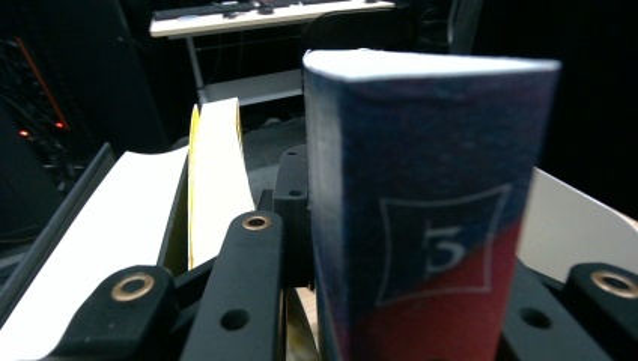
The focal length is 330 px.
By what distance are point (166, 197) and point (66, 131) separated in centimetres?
182.9

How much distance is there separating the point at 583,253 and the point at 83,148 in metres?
1.966

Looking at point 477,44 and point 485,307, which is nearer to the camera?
point 485,307

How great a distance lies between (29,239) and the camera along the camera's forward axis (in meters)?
1.263

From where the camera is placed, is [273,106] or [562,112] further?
[273,106]

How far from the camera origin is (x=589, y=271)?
0.063 meters

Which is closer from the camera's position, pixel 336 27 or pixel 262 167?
pixel 336 27

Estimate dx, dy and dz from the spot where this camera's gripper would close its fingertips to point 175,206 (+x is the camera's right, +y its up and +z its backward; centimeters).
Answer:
(-6.3, -0.8, -0.9)

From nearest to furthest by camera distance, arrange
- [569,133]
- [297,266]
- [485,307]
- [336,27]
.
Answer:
[485,307] → [297,266] → [569,133] → [336,27]

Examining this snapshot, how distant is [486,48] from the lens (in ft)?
3.750

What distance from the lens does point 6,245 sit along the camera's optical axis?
1.233 meters

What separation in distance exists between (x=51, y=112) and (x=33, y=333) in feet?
6.042

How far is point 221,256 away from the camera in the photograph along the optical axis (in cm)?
6.6

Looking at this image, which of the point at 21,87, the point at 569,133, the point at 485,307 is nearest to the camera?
the point at 485,307

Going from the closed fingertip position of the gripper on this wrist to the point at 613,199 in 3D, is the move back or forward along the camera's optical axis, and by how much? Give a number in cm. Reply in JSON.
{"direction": "forward", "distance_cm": 83.5}

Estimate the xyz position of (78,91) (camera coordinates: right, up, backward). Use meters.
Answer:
(-1.078, 0.404, -1.454)

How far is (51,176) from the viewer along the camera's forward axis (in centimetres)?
126.8

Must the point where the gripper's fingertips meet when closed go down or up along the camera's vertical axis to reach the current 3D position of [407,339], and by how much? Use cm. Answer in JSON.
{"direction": "down", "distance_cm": 2.1}

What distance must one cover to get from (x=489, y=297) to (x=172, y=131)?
1720 millimetres

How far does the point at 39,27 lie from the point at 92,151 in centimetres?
58.1

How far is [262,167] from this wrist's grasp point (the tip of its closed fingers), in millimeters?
1667

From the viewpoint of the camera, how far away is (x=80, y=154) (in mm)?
1589

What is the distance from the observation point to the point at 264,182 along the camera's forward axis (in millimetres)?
1637

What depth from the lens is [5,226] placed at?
3.946 ft

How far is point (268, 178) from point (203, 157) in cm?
156.1

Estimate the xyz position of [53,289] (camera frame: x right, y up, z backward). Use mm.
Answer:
(-76, -31, -92)

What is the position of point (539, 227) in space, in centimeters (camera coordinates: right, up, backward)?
(13.4, -2.9, -19.7)
